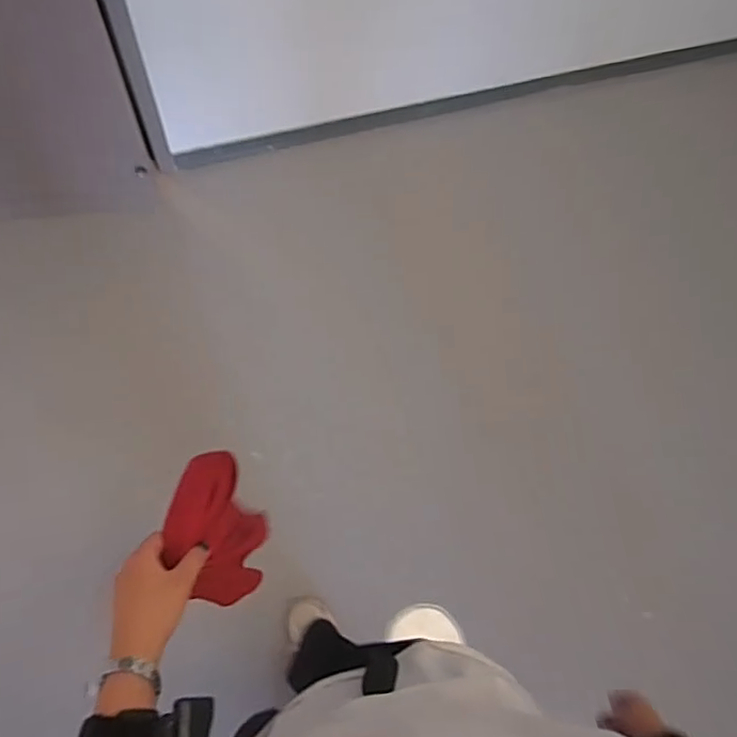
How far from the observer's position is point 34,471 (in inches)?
60.28

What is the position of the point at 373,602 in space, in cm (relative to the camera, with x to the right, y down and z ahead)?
(1.2, 58.7, 151.3)

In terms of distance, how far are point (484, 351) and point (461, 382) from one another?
98 millimetres

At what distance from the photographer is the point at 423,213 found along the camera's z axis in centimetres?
148.0

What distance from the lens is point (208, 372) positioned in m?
1.641

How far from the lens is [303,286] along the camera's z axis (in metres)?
1.617

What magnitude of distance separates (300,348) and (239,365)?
6.84 inches

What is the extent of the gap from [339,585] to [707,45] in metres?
2.135

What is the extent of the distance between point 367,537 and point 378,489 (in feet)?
0.408

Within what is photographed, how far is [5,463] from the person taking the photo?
4.956 ft

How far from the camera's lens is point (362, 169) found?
1.537 m

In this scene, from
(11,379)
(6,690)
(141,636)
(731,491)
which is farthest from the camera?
(11,379)

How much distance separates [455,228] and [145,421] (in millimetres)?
954

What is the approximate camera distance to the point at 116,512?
1.559 metres

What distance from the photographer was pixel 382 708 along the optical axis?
0.458 metres

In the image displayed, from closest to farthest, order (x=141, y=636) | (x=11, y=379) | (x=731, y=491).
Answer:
(x=141, y=636) → (x=731, y=491) → (x=11, y=379)

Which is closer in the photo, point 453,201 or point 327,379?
point 453,201

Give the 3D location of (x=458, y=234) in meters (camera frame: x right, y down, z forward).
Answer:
(0.214, -0.317, 1.431)

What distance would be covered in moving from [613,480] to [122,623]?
3.200 ft

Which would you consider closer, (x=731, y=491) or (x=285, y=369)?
(x=731, y=491)

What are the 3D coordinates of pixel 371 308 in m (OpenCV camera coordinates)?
(0.007, -0.157, 1.568)

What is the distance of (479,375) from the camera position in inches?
57.67

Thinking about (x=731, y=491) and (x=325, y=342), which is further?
(x=325, y=342)
